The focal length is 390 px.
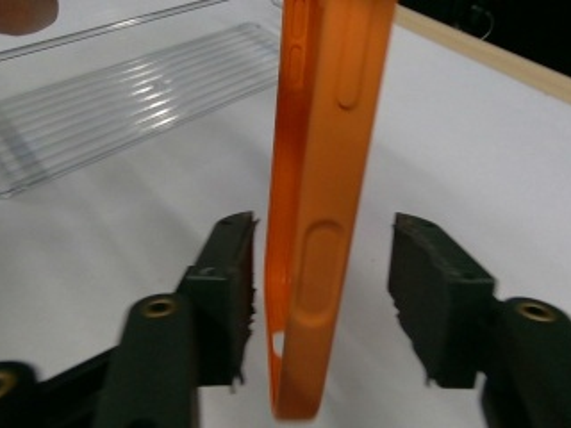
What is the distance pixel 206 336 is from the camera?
74 mm

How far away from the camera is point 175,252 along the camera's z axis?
0.642 feet

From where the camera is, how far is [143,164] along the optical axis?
0.774 feet

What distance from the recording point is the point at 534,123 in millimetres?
287

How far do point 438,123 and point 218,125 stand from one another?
15.7 cm

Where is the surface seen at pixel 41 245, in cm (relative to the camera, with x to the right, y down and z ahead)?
(-12.3, 1.6, 19.4)

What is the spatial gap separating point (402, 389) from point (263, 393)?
0.186 feet

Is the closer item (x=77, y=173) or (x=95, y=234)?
(x=95, y=234)

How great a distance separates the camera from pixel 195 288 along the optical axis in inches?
2.86

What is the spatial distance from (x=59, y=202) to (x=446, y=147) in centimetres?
24.3

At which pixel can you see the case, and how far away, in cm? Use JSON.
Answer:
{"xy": [322, 205], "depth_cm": 6.0}

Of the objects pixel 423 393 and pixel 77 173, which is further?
pixel 77 173

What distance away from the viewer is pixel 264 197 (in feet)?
0.73

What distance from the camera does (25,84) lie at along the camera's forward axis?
11.19 inches

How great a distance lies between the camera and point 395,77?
319 millimetres

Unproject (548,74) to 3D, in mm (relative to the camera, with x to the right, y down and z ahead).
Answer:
(264, -141, 386)

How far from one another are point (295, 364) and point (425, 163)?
0.684 ft
